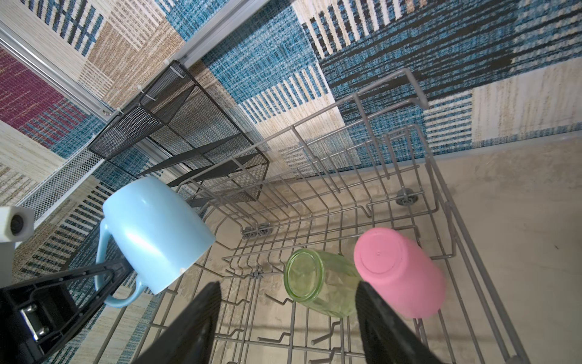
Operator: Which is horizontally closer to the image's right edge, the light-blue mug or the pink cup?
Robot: the pink cup
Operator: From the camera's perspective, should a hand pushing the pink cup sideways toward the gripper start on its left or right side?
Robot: right
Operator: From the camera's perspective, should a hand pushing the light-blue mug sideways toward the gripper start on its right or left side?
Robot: left
